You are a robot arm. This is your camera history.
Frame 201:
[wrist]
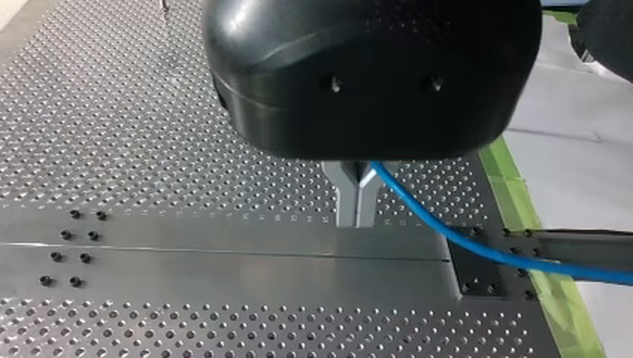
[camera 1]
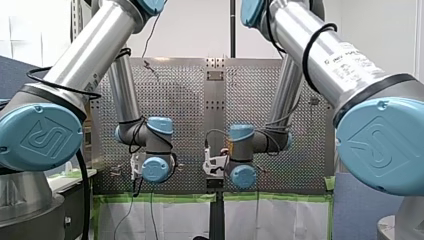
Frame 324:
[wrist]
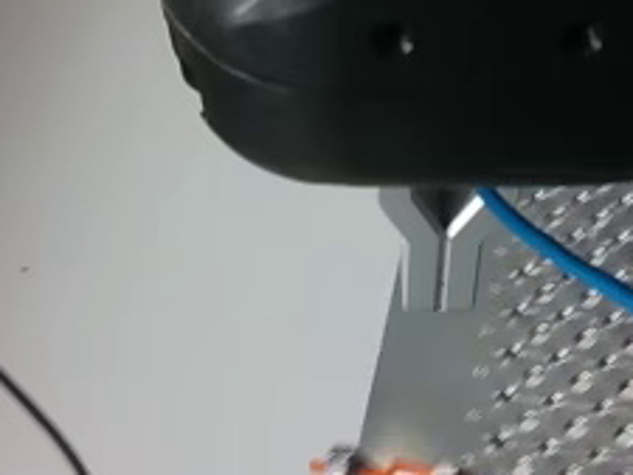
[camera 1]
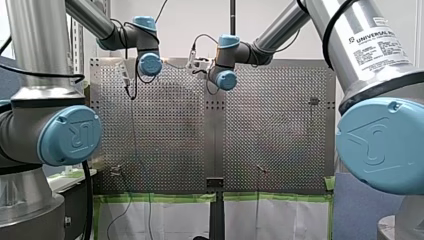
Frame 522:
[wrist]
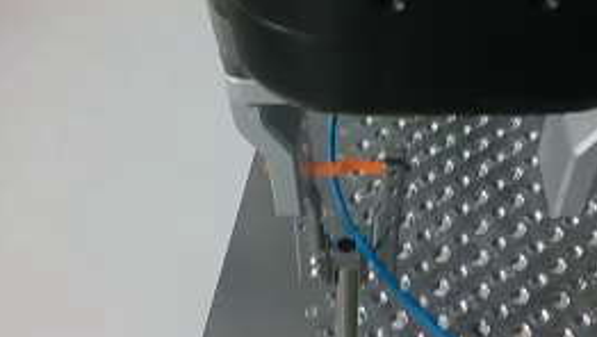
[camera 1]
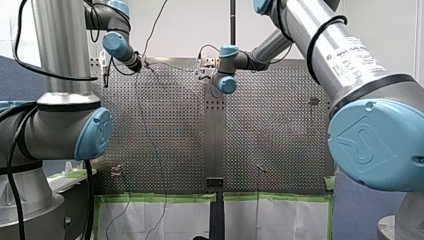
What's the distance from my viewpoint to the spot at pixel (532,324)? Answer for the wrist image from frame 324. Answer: The depth is 373 mm.
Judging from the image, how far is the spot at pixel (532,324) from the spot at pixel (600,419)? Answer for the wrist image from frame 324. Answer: My estimate is 51 mm.
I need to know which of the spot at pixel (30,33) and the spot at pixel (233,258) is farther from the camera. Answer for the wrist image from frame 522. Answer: The spot at pixel (30,33), by depth.
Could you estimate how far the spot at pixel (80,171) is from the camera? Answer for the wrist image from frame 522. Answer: Its depth is about 436 mm.
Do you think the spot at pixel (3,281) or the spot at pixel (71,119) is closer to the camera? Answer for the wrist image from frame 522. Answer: The spot at pixel (3,281).
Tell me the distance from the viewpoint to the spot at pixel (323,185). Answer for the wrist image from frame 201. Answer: Estimated at 608 mm.
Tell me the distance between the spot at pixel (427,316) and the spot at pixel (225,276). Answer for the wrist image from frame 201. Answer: My estimate is 225 mm.
